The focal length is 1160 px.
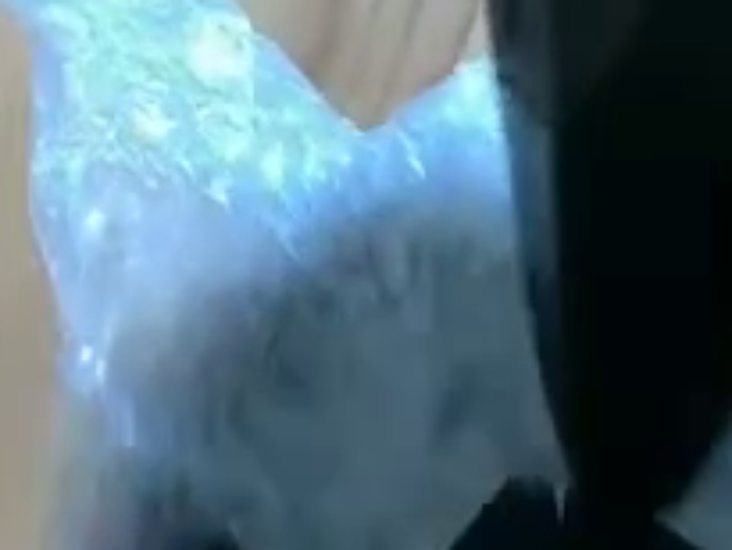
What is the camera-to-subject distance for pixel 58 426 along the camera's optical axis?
202mm

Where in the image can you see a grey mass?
(287,437)

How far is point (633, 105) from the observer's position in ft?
0.232

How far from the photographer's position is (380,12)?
8.72 inches

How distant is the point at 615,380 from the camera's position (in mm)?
87

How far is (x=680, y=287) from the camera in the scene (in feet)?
0.265

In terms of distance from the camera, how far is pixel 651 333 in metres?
0.084

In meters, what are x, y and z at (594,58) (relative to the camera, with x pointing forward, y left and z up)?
(0.069, -0.014, 0.013)

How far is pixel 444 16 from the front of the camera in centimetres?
22.1

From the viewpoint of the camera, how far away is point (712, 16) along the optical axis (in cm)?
6.7
